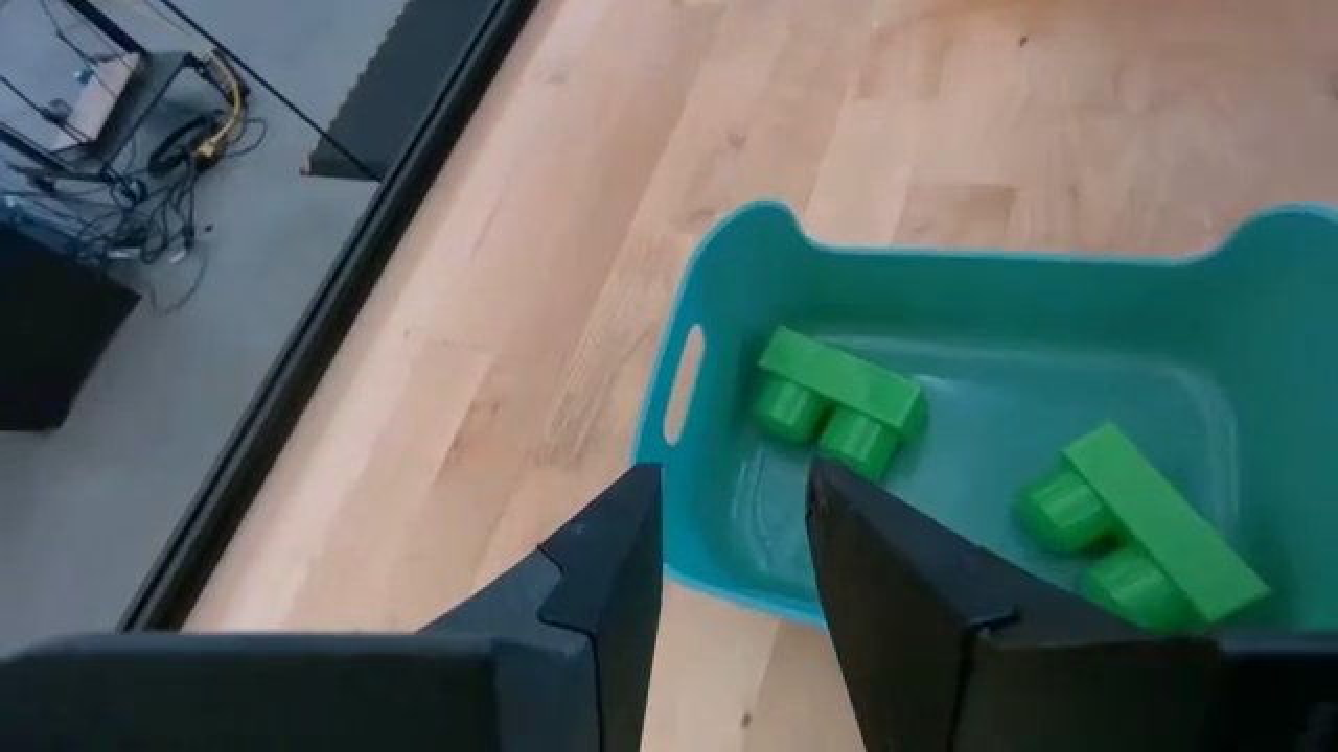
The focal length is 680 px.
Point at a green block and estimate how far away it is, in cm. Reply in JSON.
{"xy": [828, 393], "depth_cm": 25.9}
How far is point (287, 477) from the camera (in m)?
0.374
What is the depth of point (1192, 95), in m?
0.299
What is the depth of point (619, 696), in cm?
7.2
